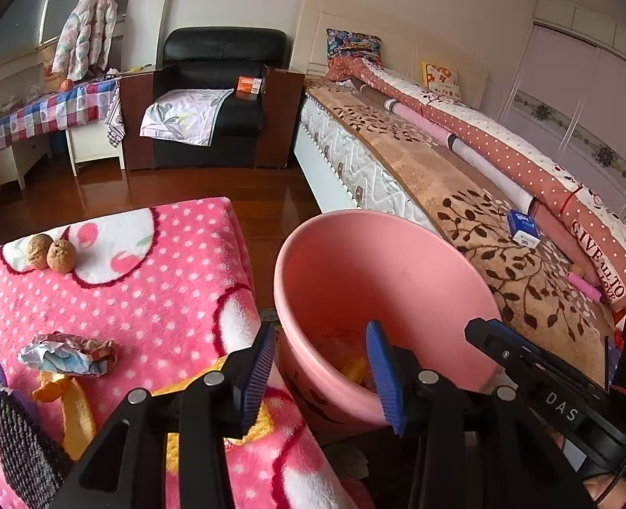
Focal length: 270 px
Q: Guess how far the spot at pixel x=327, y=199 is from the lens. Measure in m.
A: Its depth is about 1.057m.
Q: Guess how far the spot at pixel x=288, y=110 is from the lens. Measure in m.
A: Its depth is about 1.280m.
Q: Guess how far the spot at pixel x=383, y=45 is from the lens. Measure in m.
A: Its depth is about 1.550m.
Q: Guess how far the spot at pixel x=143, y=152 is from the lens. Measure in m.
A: Its depth is about 1.202m.
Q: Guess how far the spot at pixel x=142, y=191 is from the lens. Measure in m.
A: Its depth is about 1.192m.
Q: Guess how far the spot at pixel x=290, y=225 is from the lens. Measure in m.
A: Its depth is about 1.214m.
